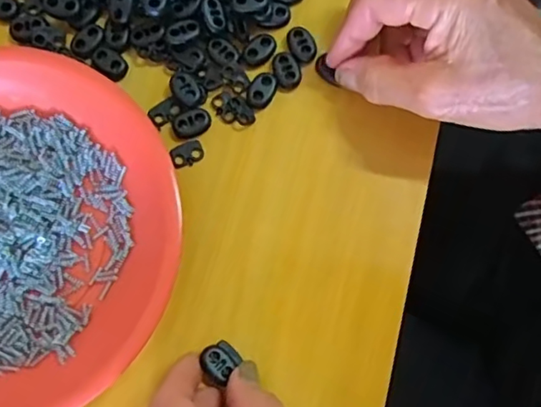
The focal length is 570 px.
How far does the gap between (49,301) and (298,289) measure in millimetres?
132

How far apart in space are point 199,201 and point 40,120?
0.324 ft

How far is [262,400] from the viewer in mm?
272

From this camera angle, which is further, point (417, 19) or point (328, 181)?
point (328, 181)

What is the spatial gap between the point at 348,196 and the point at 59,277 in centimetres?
16.4

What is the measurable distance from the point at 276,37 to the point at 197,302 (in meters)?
0.16

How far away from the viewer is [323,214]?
0.32 metres

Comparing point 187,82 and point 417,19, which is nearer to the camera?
point 417,19

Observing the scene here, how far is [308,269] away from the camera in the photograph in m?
0.32

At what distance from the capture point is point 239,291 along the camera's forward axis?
31.1cm

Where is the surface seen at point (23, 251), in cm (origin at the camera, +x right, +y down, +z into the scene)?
(-13.1, 2.6, 30.1)

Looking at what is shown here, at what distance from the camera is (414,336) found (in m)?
0.39

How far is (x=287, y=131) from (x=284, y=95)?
2.1 cm

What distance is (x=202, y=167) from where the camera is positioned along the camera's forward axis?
12.64 inches

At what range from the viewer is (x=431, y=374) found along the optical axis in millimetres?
378

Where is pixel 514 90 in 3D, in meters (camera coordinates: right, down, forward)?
(0.113, -0.052, 0.265)

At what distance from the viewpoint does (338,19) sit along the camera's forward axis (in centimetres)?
34.3

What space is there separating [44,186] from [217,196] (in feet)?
0.31

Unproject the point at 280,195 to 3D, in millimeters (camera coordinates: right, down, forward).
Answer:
(6, -4, 323)

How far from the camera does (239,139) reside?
324 millimetres

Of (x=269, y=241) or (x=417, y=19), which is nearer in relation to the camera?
(x=417, y=19)
